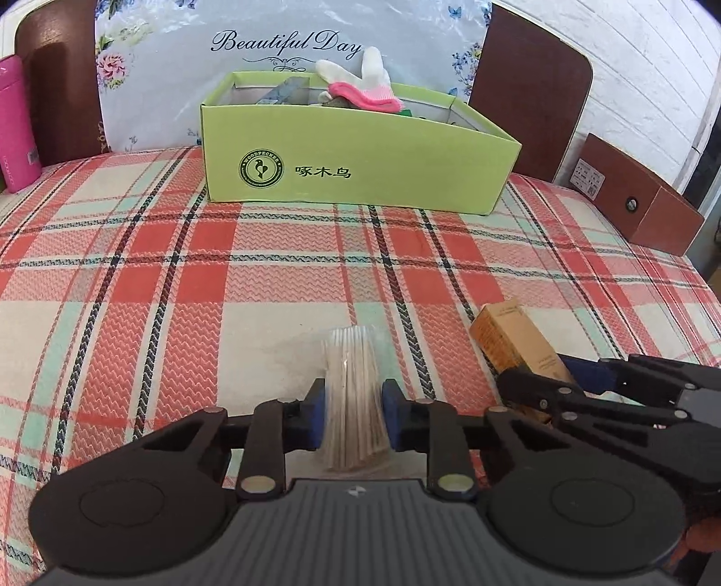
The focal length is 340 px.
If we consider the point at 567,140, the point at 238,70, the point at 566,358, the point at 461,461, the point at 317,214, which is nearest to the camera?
the point at 461,461

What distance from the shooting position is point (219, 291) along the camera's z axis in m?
0.20

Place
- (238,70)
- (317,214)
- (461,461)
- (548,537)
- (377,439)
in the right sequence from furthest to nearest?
(238,70)
(317,214)
(377,439)
(461,461)
(548,537)

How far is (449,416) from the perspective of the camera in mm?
90

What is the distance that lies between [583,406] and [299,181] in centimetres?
25.1

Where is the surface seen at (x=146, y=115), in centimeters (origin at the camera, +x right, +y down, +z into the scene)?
(-26.2, -23.8, 30.8)

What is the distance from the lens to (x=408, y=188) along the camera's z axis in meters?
0.28

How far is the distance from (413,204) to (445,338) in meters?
0.15

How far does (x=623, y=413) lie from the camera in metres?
0.10

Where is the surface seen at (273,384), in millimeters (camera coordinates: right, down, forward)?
(-43, 41, 167)

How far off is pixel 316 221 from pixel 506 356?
6.90 inches

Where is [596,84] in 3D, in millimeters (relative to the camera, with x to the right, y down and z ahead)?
(407, -372, 359)

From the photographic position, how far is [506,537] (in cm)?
4.2

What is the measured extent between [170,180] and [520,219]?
375mm

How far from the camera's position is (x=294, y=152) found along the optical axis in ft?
0.78

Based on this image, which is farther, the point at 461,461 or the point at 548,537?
the point at 461,461

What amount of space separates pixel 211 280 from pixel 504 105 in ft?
1.44

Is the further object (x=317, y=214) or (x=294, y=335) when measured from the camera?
(x=317, y=214)

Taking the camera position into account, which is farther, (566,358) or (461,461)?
(566,358)

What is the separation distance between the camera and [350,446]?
132mm

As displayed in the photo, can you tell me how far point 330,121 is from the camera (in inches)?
8.81

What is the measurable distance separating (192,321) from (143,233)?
0.342 feet

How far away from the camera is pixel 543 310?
0.812 feet
